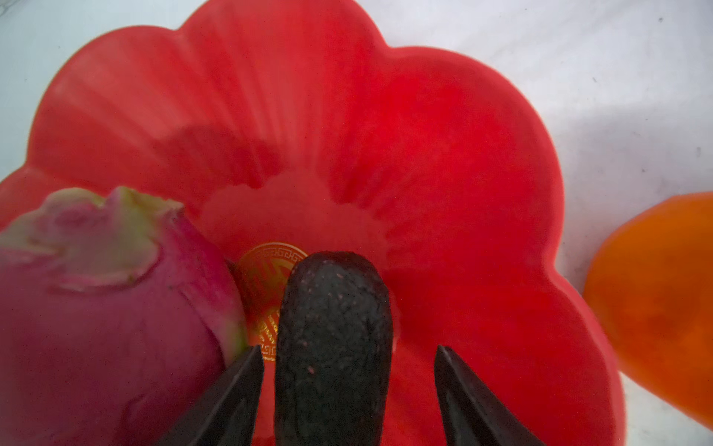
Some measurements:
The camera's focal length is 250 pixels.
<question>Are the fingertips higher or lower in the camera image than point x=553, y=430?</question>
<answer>Higher</answer>
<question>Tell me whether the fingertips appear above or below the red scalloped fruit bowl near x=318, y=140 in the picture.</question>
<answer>Below</answer>
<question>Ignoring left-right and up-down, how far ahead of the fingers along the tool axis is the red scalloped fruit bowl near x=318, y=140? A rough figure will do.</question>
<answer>7 cm</answer>
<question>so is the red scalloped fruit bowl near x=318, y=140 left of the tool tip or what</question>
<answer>Yes</answer>
